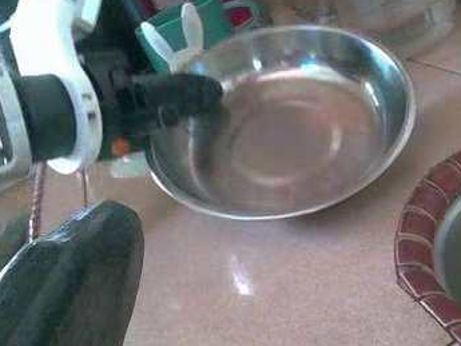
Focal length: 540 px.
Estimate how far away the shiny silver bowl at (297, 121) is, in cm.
32.7
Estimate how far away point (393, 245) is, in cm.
25.7
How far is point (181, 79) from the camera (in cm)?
32.9
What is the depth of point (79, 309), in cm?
6.9
